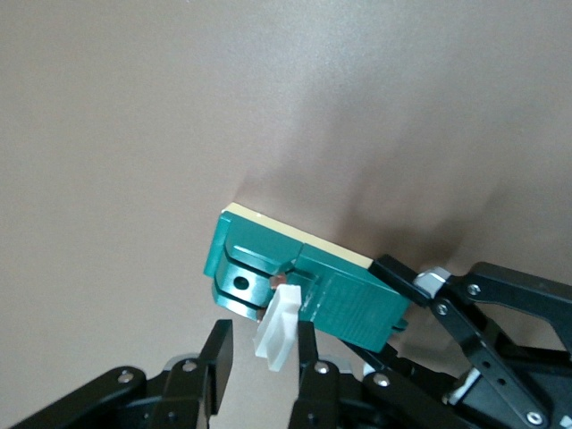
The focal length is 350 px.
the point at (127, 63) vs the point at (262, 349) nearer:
point at (262, 349)
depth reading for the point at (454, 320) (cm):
17
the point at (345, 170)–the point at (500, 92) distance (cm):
9
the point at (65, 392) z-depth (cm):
31
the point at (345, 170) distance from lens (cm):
20
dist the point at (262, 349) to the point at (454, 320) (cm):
10
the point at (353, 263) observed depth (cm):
20
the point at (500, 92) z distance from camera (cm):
17
